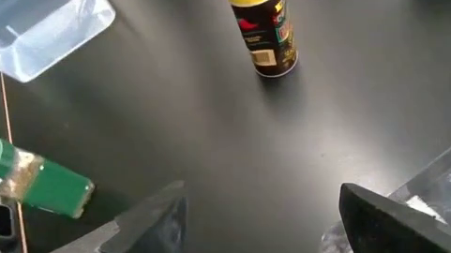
The lateral correction needed for the green-lidded jar is to the left.
